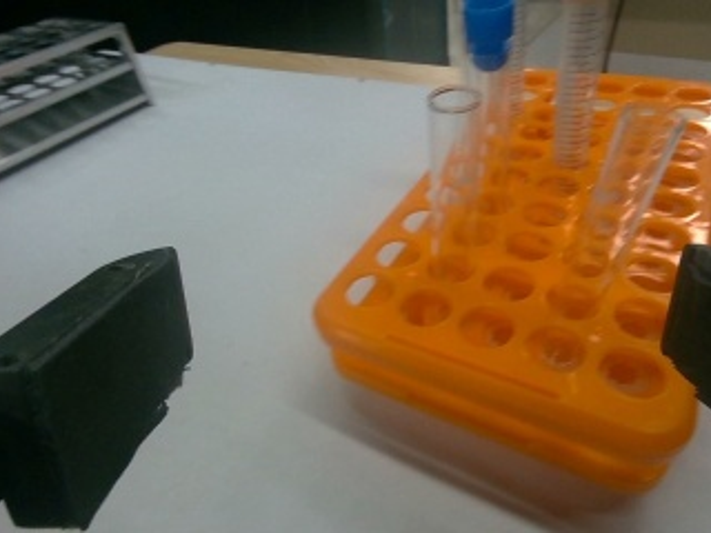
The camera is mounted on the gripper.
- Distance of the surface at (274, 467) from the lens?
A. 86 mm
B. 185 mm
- B. 185 mm
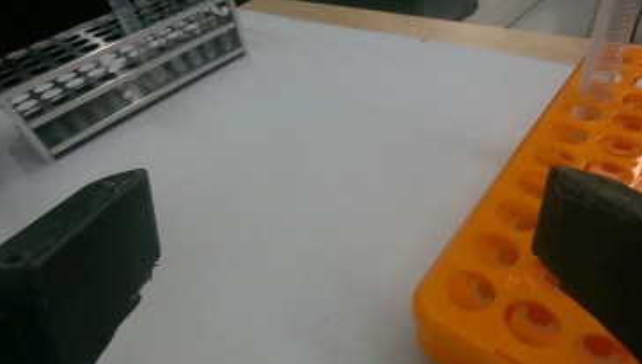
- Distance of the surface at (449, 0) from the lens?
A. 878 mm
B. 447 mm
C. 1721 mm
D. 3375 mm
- C. 1721 mm
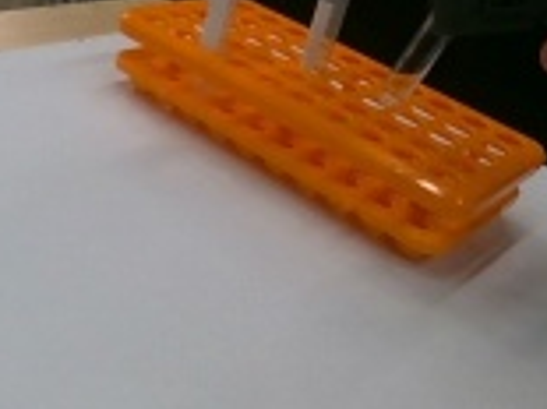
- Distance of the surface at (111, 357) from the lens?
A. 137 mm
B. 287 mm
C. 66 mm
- B. 287 mm
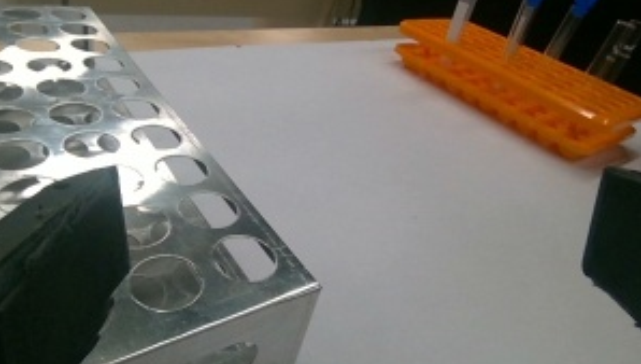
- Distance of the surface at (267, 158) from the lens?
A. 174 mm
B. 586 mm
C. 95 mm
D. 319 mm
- D. 319 mm
